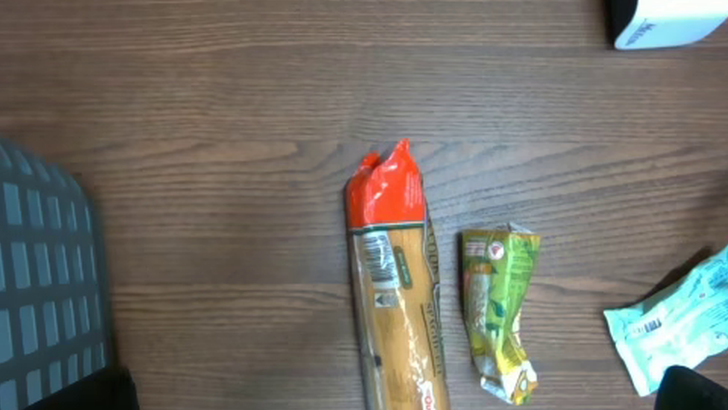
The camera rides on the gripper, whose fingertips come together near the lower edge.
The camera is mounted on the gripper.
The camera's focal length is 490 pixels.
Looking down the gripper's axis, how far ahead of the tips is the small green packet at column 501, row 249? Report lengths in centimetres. 25.8 centimetres
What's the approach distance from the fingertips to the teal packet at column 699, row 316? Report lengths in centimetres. 26.7 centimetres
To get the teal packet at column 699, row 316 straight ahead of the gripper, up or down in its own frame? down
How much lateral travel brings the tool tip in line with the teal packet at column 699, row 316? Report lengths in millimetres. 264 millimetres right
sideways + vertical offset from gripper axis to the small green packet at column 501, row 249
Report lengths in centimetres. 8.5 centimetres right, then 11.5 centimetres down
